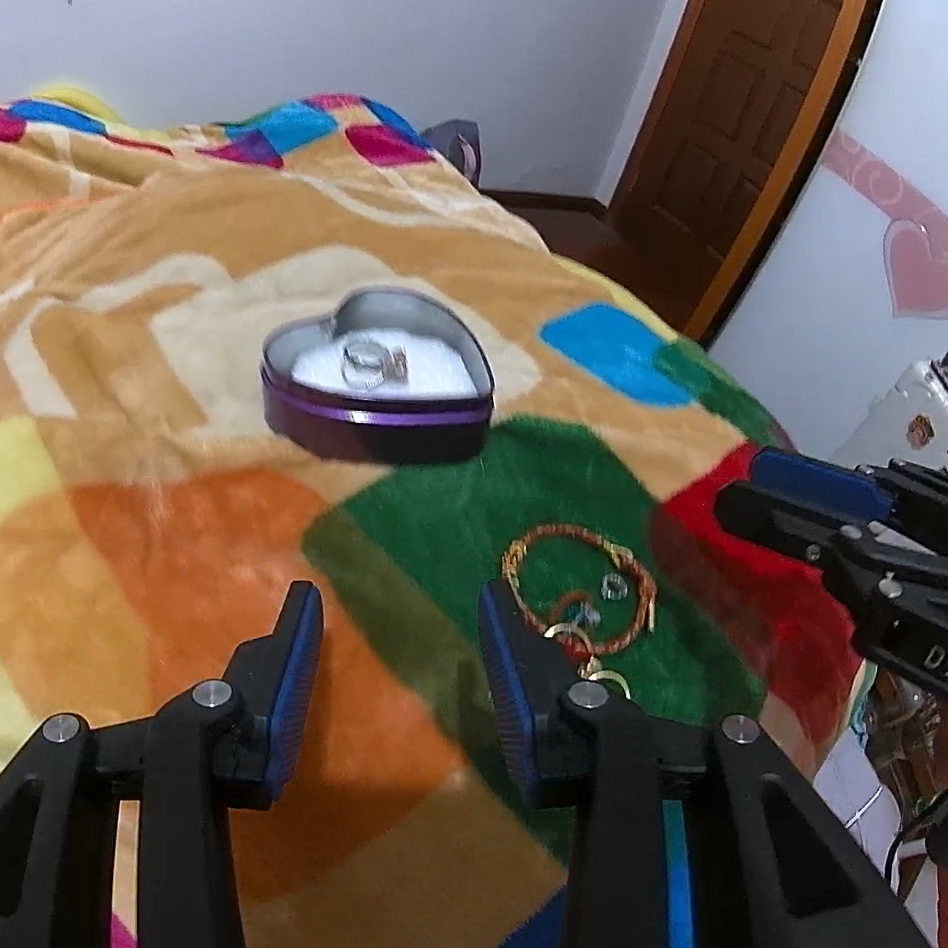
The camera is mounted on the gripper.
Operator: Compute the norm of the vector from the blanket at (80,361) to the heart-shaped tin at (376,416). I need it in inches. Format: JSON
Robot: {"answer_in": 6.1}
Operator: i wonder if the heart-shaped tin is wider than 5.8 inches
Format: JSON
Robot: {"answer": false}
